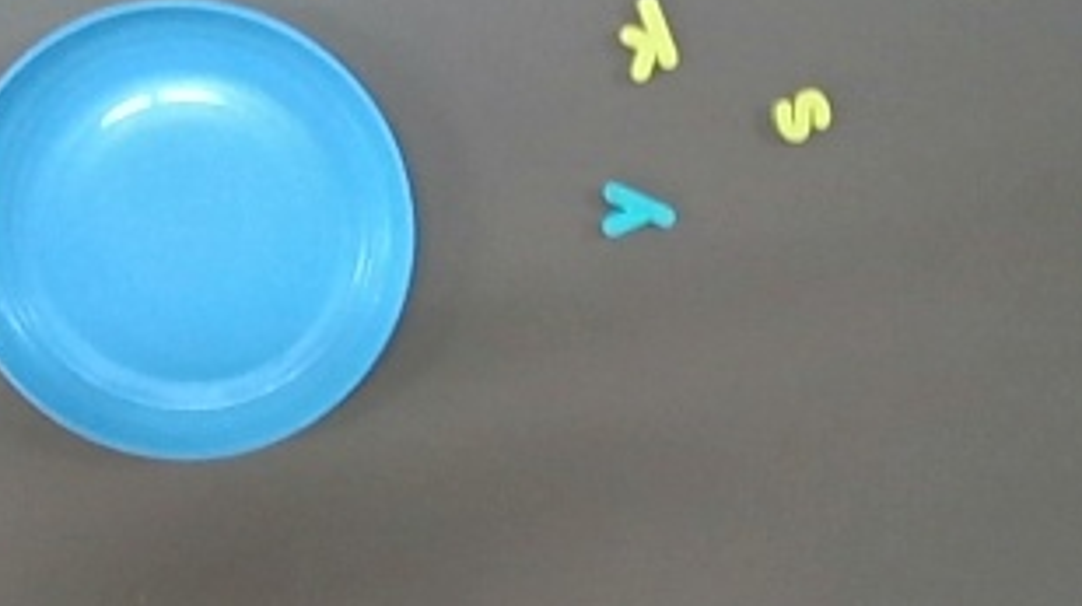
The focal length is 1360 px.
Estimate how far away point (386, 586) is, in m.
0.644
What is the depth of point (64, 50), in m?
0.566
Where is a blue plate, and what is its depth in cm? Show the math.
Position in the image: (180, 222)
Endpoints: (16, 63), (345, 393)
Apparent span = sqrt((345 - 16)^2 + (393 - 63)^2) = 466 px
Actual span: about 19.7 cm
Depth = focal length * actual span / apparent span = 1360 * 19.7 / 466 = 57.5 cm
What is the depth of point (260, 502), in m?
0.632
